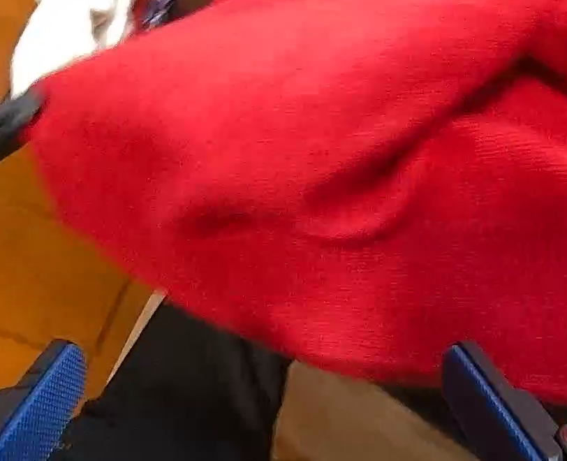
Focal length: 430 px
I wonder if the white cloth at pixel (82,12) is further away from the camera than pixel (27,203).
No.
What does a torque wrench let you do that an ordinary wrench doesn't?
It lets you tighten a bolt or nut to a specific, measured torque.
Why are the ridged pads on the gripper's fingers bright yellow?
They aren't yellow; the ridged pads are blue.
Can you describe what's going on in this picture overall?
A large piece of red fabric fills most of the view, with a few soft folds running across it. Below it are dark material and a tan surface, while an orange-brown surface shows on the left and something white sits in the top left corner. Two gripper fingers with blue ridged pads reach in from the bottom corners.
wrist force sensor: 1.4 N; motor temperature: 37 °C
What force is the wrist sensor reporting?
1.4 N
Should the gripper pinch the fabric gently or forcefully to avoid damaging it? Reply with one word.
Gently
